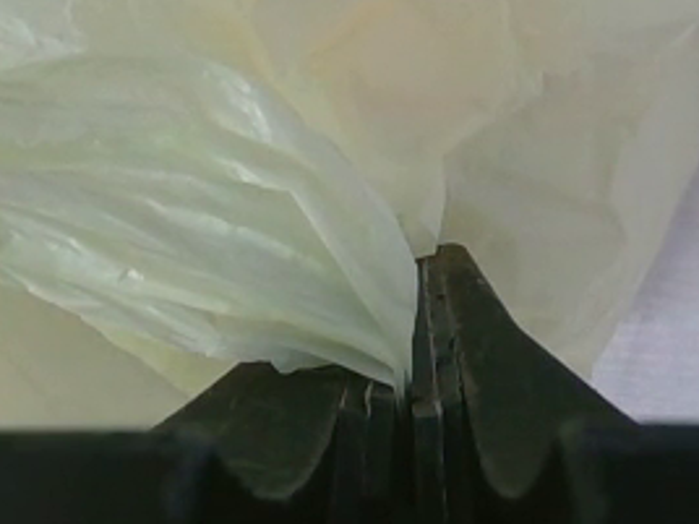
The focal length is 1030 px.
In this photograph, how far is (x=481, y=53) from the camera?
223 millimetres

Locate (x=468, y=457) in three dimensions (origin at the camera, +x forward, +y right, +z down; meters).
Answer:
(0.078, 0.009, 0.014)

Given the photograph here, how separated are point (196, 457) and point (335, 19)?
0.623 ft

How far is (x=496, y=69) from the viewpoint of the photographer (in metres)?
0.224

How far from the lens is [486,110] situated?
0.226 m

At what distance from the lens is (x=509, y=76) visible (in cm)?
22.5

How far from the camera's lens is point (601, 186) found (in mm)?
246

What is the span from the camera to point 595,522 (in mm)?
36

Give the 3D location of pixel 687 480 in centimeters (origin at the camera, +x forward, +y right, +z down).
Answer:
(3.3, 1.1, 0.7)

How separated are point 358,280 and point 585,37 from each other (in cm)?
12.6

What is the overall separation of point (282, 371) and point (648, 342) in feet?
0.650

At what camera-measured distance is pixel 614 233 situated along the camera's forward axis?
0.830 ft

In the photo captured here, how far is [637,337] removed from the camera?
10.81 inches

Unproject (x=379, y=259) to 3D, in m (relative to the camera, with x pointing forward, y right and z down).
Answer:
(0.128, 0.004, -0.001)

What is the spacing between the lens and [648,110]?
0.776 ft

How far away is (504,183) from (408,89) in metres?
0.035

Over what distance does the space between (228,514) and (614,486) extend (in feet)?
0.056
